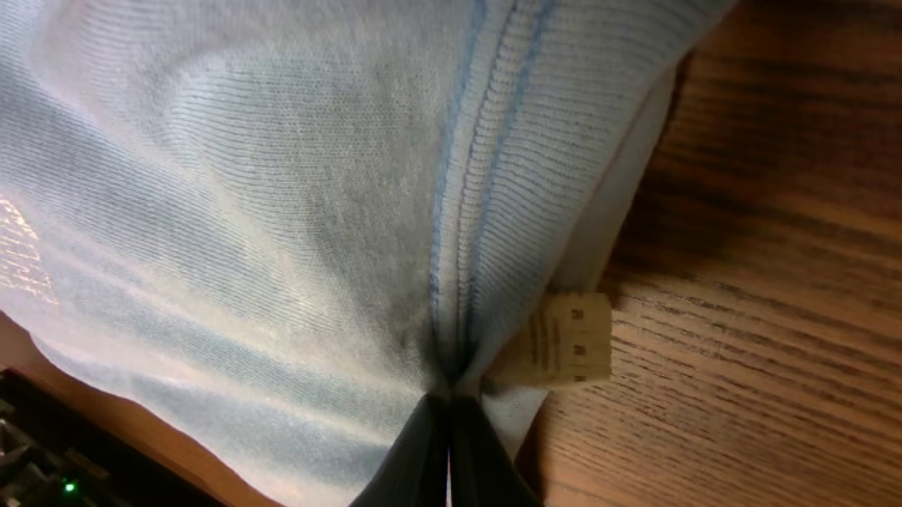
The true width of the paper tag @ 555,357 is 2 centimeters.
